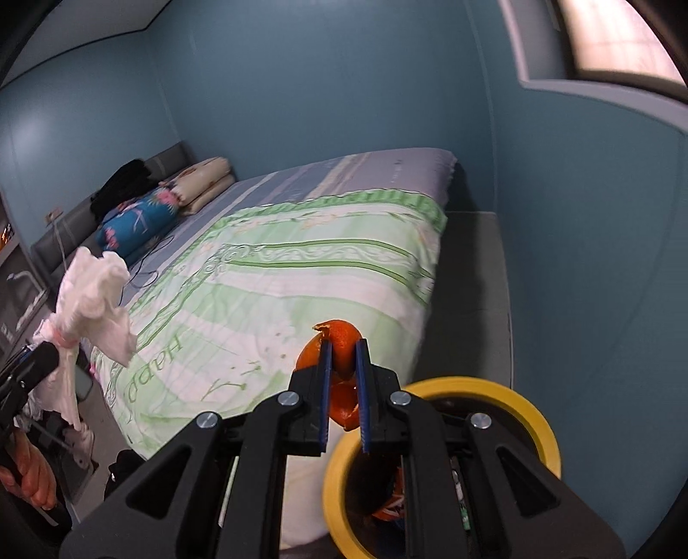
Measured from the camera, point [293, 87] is 143 cm away.
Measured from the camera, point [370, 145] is 157 cm away.
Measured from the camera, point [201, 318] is 61 cm away.
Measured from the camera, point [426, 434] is 6 cm away.
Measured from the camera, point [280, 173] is 180 cm away.
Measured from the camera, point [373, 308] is 47 cm away.
